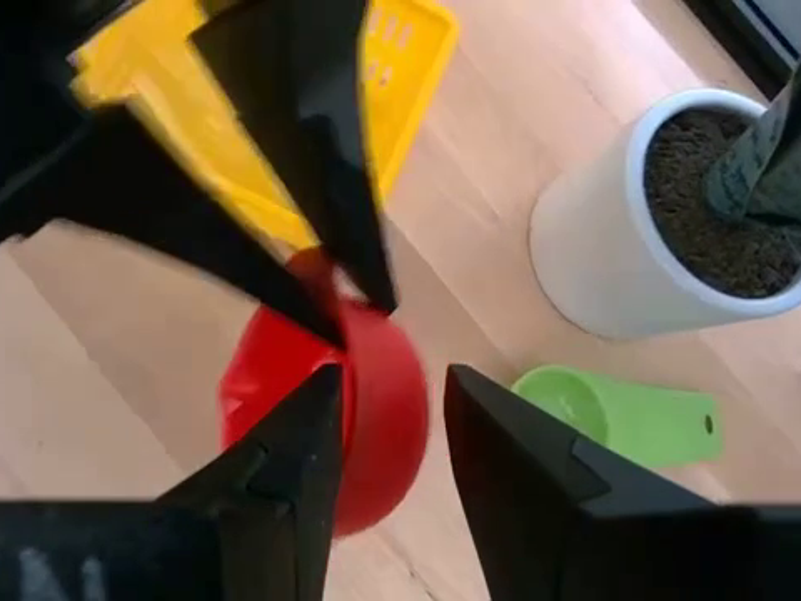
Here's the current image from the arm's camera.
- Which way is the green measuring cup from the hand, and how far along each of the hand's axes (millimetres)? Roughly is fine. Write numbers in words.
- Right by one hundred twenty-six millimetres, down by eighty-three millimetres, forward by one hundred fourteen millimetres.
